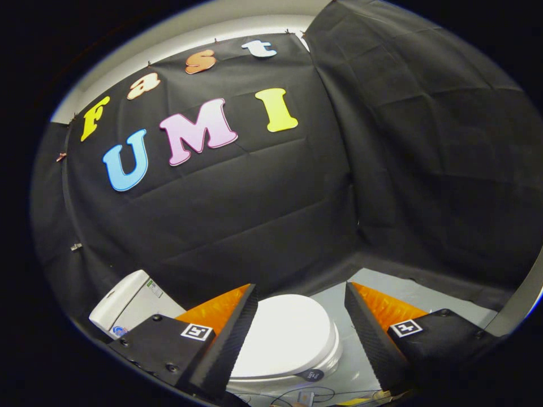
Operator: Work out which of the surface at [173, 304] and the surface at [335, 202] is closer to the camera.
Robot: the surface at [173, 304]
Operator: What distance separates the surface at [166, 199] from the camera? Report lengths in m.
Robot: 0.790 m
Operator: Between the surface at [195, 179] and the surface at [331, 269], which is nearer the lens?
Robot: the surface at [195, 179]
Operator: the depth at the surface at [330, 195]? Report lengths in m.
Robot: 0.956 m
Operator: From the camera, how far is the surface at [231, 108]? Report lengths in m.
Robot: 0.832 m
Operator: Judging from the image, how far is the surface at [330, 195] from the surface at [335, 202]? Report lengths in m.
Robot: 0.054 m
